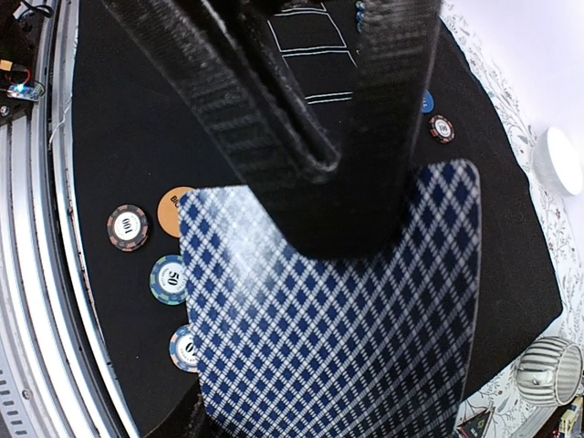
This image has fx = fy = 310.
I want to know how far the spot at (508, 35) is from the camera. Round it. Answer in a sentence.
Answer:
From where the picture was taken, the spot at (508, 35) is about 0.42 m away.
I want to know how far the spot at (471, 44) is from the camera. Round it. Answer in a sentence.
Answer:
From where the picture was taken, the spot at (471, 44) is about 0.47 m away.
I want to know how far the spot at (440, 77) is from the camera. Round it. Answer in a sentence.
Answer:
From where the picture was taken, the spot at (440, 77) is about 0.41 m away.
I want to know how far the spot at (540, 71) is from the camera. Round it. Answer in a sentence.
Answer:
From where the picture was taken, the spot at (540, 71) is about 0.39 m away.
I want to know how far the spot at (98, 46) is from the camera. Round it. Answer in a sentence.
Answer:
From where the picture was taken, the spot at (98, 46) is about 0.29 m away.
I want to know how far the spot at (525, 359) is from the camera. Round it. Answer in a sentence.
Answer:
From where the picture was taken, the spot at (525, 359) is about 0.31 m away.
